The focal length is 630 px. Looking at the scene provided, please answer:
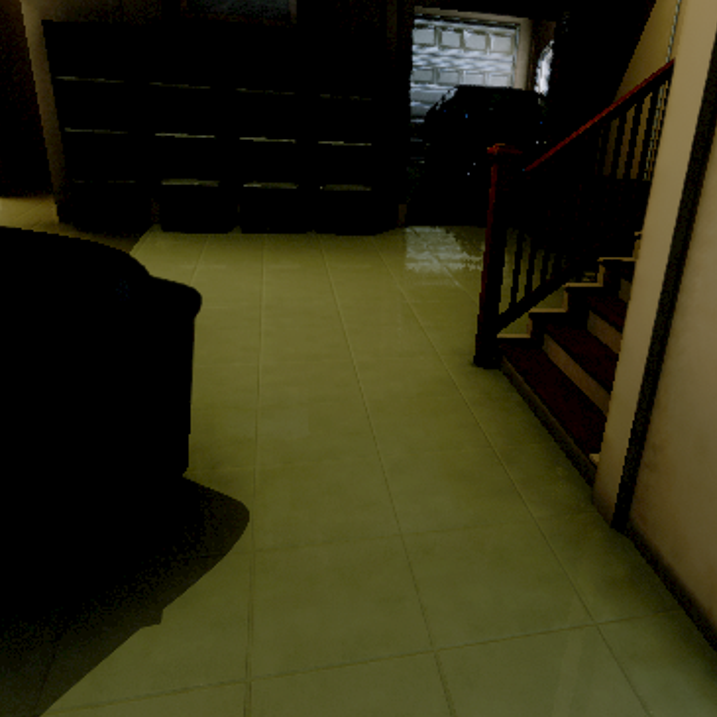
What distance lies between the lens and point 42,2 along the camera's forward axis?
18.6ft

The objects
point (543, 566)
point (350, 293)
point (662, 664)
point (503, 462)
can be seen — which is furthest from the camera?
point (350, 293)

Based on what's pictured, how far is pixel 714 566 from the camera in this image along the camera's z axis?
169 cm

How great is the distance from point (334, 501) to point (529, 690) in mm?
995

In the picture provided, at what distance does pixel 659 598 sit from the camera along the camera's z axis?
1.89 meters

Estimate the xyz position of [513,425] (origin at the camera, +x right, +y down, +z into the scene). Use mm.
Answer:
(746, 316, 2898)

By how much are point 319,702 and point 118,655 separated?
57 cm

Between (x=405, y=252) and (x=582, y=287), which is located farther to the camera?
(x=405, y=252)

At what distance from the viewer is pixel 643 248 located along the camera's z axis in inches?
75.6

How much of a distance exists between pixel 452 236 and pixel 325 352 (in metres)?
3.27

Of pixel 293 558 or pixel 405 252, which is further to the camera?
pixel 405 252

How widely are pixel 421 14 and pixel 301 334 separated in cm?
969

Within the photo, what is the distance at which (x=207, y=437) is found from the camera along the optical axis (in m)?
2.82

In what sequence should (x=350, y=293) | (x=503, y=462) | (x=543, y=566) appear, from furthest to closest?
(x=350, y=293), (x=503, y=462), (x=543, y=566)

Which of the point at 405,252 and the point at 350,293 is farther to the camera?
the point at 405,252

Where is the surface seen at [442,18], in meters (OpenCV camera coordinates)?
(1.60, -6.21, 11.35)

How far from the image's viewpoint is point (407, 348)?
3.73 metres

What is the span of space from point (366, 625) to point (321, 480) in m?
0.75

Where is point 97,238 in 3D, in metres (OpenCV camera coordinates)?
(-2.21, -1.04, 5.88)

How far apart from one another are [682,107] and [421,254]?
4.08 m

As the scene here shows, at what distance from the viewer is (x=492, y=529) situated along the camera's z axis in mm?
2220

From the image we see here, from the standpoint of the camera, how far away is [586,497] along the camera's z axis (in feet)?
7.80

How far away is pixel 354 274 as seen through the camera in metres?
5.11
